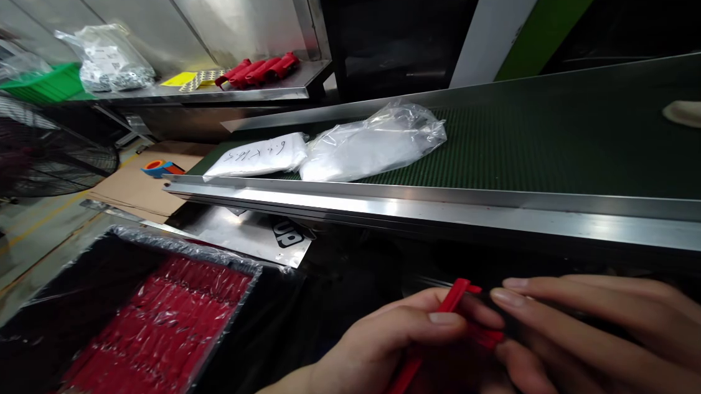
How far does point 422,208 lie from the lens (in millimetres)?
274

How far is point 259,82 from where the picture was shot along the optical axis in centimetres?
41.1

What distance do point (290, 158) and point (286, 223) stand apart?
0.990ft

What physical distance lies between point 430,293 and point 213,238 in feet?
2.31

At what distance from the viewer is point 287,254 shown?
546 mm

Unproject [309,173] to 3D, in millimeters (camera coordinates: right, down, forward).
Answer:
(-76, -58, 369)

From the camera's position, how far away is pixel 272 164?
409mm

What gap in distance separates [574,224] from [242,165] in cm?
52.3

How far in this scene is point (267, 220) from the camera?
0.64 m

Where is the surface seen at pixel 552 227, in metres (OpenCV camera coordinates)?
(0.211, 0.043, 0.221)

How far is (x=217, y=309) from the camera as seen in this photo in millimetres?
475

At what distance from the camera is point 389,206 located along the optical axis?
0.963 ft

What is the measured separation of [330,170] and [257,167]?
165 mm

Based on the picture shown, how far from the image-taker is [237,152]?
47.6cm

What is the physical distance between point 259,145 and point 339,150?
235 millimetres

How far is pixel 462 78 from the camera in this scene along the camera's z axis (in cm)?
45.7

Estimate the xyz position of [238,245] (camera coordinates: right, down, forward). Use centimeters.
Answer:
(-35.4, 20.2, 58.7)
